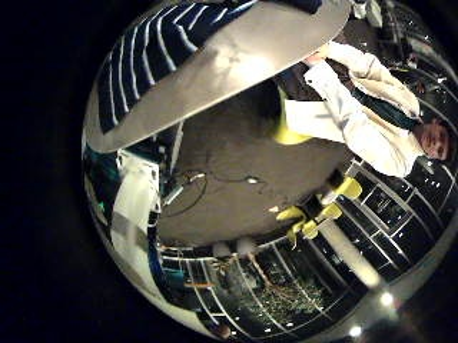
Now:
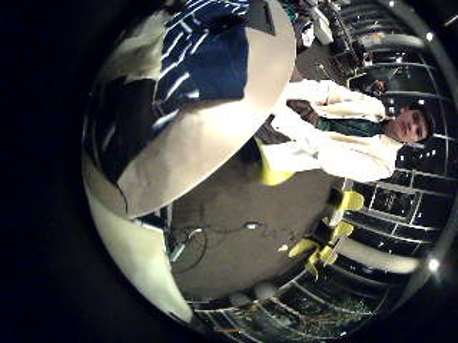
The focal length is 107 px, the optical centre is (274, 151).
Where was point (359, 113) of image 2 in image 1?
[396, 101]
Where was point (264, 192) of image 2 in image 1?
[273, 149]
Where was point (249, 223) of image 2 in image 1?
[251, 177]
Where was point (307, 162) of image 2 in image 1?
[328, 130]
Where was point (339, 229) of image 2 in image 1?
[329, 210]
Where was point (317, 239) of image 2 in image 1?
[305, 211]
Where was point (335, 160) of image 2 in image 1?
[361, 136]
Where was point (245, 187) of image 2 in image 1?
[256, 141]
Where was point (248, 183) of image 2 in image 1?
[260, 138]
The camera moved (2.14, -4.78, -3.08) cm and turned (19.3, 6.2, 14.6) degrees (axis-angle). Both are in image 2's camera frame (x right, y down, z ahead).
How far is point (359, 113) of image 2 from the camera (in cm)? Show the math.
Same point in image 1: (396, 101)
Lens distortion: too large to triangulate
Estimated depth ≈ 43.2 cm
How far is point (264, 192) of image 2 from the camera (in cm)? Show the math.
Same point in image 1: (273, 149)
Lens distortion: small
Without the rotation = (273, 149) rotated by (-19.3, -6.2, -14.6) degrees = (265, 188)
Parallax in y = 188 − 192 = -4 px, too small to triangulate
Estimated depth ≈ 116.2 cm
